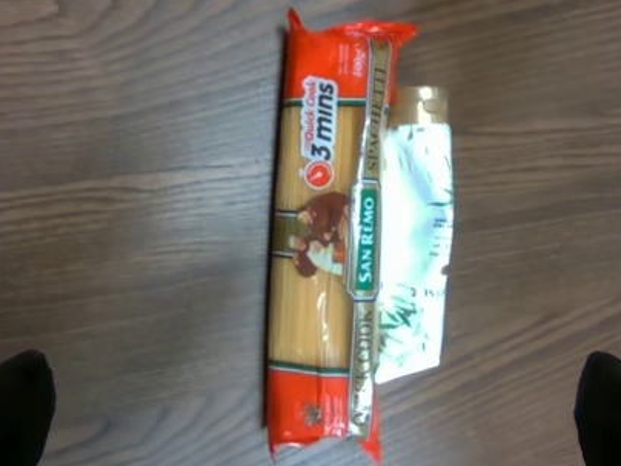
The distance between the lens and the spaghetti packet located at (323,342) is 34 cm.
